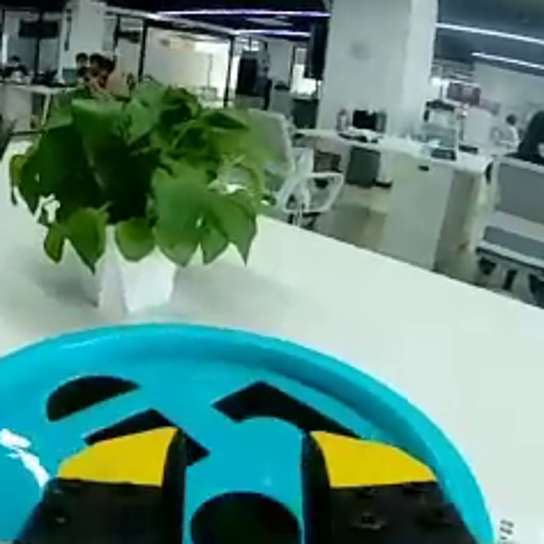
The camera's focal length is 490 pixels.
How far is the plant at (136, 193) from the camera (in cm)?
58.3
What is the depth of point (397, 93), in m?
5.115
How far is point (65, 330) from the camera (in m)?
0.579
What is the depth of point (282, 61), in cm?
573.6
